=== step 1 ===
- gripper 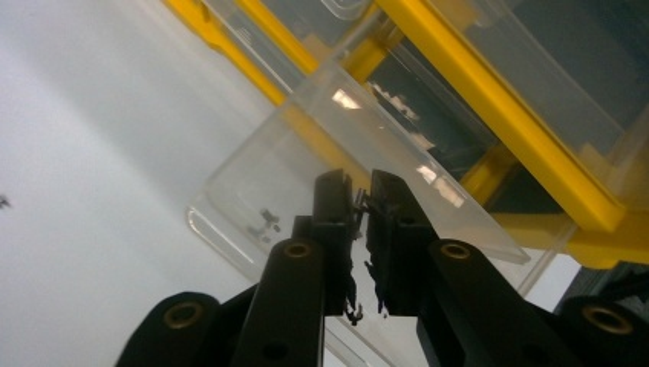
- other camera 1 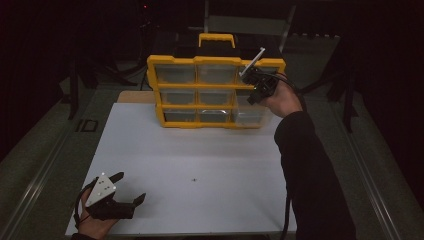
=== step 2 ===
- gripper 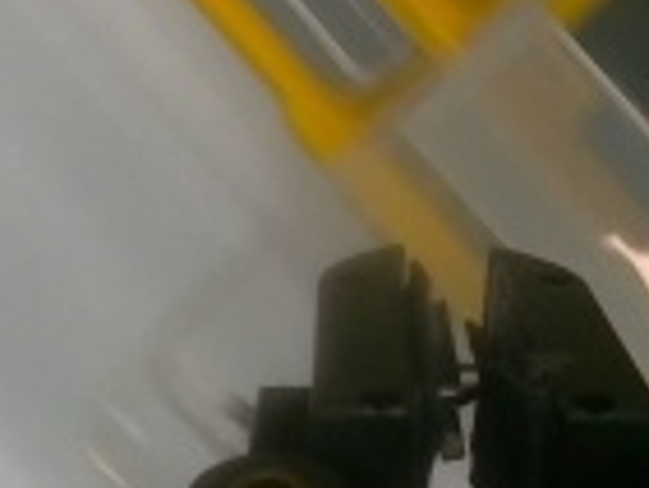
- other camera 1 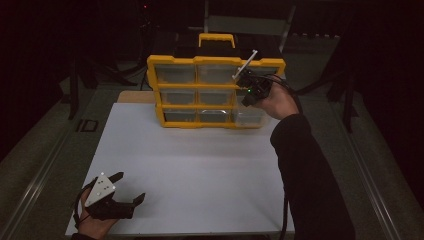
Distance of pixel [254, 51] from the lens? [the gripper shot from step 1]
~21.8 cm
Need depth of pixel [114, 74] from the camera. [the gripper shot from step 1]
~28.9 cm
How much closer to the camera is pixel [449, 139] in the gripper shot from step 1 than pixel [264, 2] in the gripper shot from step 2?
4.7 cm
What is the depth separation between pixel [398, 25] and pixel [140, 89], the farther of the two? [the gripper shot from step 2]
~9.8 cm
